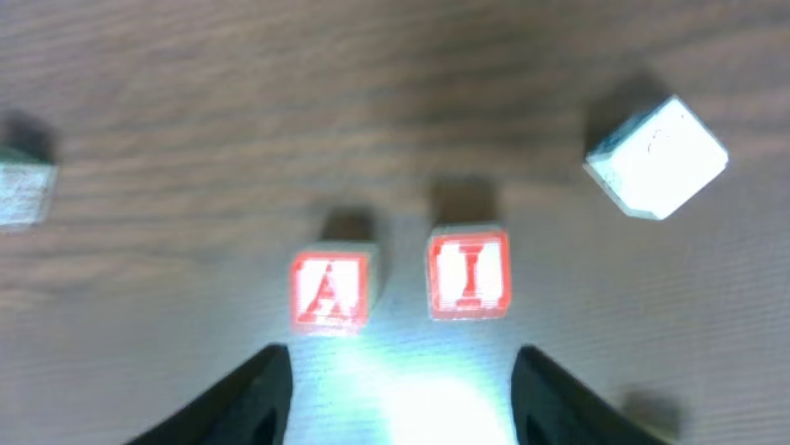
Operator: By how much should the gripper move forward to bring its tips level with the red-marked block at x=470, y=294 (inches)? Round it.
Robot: Approx. 2 in.
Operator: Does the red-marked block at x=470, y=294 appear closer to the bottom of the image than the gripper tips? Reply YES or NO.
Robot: NO.
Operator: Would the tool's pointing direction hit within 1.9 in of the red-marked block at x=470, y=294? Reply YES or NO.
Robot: YES
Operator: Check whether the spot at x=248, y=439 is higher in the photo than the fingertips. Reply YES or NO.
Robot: NO.
